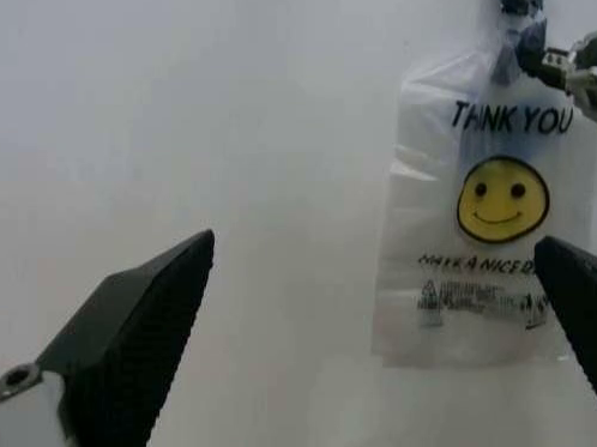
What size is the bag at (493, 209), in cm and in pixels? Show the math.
Real span: about 27.7 cm
Opposite edges: (389, 197), (589, 221)
Apparent span = sqrt((589 - 389)^2 + (221 - 197)^2) = 201 px
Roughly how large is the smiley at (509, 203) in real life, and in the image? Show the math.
Real span: about 11.8 cm
Opposite edges: (463, 188), (546, 216)
Apparent span = sqrt((546 - 463)^2 + (216 - 188)^2) = 88 px
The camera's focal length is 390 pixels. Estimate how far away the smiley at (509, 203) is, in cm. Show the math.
Distance from the camera = focal length * real span / apparent span = 390 * 11.8 / 88 = 52.3 cm
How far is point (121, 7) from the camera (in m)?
0.446
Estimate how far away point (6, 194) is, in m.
0.478
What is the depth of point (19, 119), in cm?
46.2
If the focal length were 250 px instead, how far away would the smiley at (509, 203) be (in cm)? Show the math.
Distance from the camera = focal length * real span / apparent span = 250 * 11.8 / 88 = 33.5 cm
